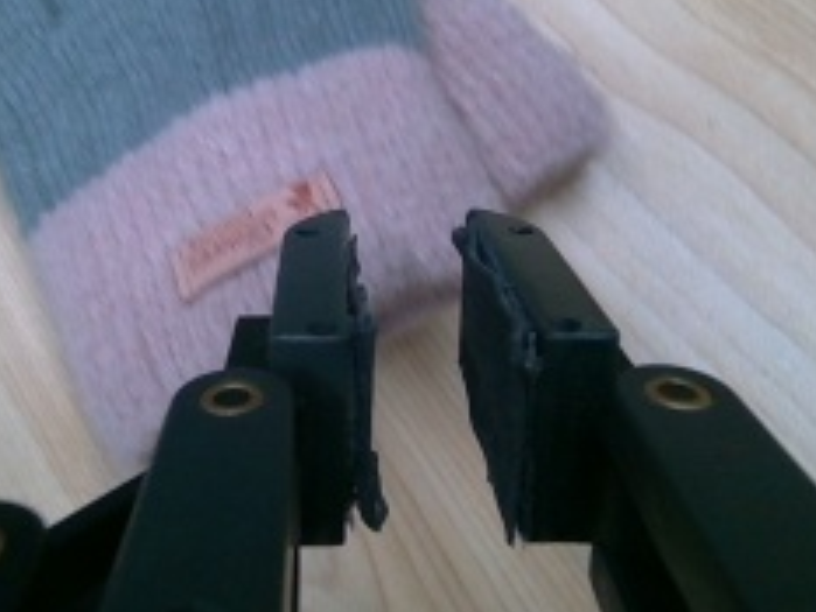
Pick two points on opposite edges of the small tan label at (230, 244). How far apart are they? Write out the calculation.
Physical size: about 3.5 cm
Edges: (175, 277), (332, 185)
Apparent size = sqrt((332 - 175)^2 + (277 - 185)^2) = 182 px
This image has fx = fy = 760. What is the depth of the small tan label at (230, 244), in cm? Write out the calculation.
Depth = focal length * physical size / apparent size = 760 * 3.5 / 182 = 14.6 cm
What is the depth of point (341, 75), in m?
0.16
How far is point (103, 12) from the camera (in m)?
0.17
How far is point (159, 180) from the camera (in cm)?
15.9
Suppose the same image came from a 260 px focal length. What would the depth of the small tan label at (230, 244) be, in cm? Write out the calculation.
Depth = focal length * physical size / apparent size = 260 * 3.5 / 182 = 5.0 cm
